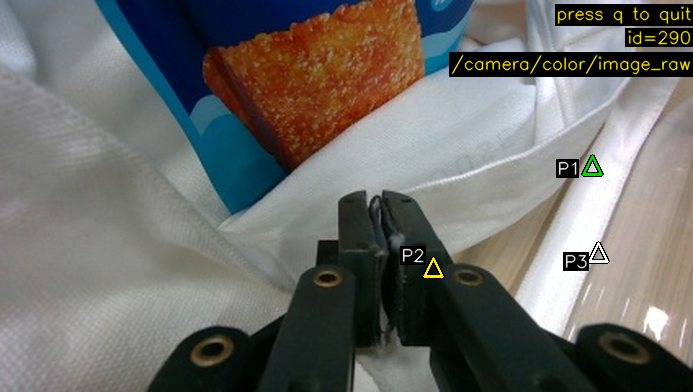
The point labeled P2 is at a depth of 7.6 centimeters.
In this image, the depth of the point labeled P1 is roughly 20.0 centimeters.
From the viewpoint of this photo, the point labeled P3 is 17.6 centimeters away.
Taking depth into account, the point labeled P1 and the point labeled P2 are 17.7 centimeters apart.
